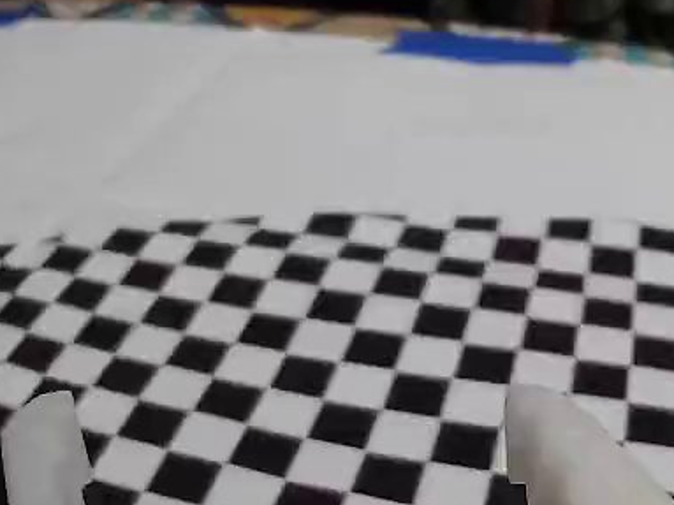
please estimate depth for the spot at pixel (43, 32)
Approximately 64.5 centimeters.

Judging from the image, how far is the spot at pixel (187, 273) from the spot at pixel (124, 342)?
Approximately 4.8 centimeters.

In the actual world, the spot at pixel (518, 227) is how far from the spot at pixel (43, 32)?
Approximately 40.1 centimeters.

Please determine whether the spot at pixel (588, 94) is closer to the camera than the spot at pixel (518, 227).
No.

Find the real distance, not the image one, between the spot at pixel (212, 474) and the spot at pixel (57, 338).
Approximately 9.6 centimeters.

